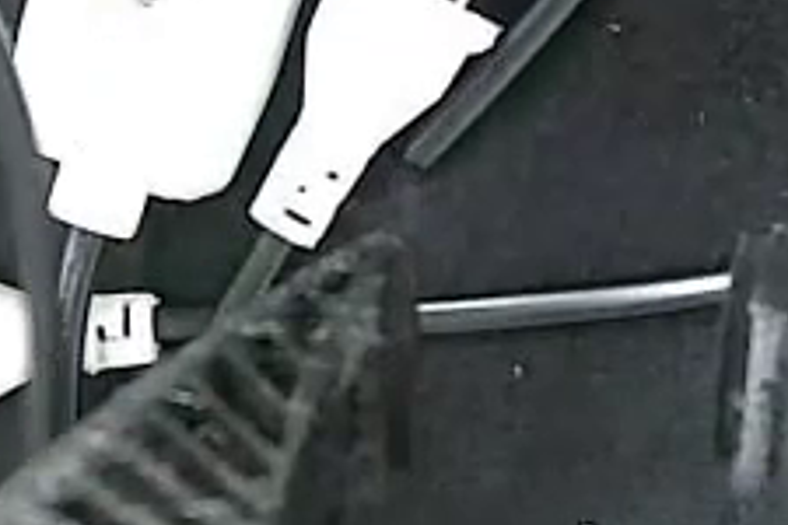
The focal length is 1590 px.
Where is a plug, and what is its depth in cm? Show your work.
Position in the image: (390, 43)
Endpoints: (319, 7), (433, 106)
Size in the image = sqrt((433 - 319)^2 + (106 - 7)^2) = 151 px
Real size: about 1.9 cm
Depth = focal length * real size / size in the image = 1590 * 1.9 / 151 = 20.0 cm
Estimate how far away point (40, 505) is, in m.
0.099
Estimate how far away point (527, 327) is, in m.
0.207
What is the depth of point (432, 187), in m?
0.210
